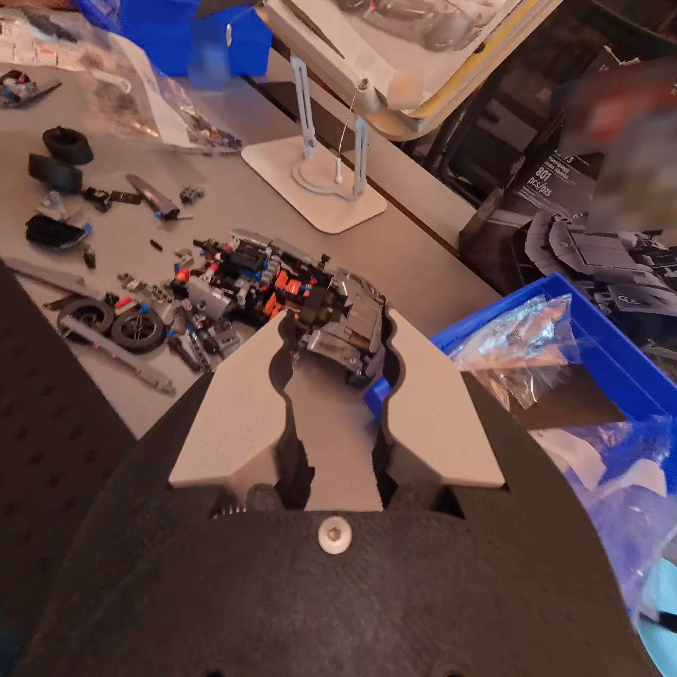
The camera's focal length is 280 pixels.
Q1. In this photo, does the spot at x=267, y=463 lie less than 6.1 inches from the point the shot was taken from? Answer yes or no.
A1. yes

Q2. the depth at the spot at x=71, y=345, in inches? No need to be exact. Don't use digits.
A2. ten inches

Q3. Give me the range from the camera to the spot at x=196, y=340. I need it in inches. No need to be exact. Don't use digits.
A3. eleven inches

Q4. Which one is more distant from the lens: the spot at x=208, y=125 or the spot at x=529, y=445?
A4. the spot at x=208, y=125

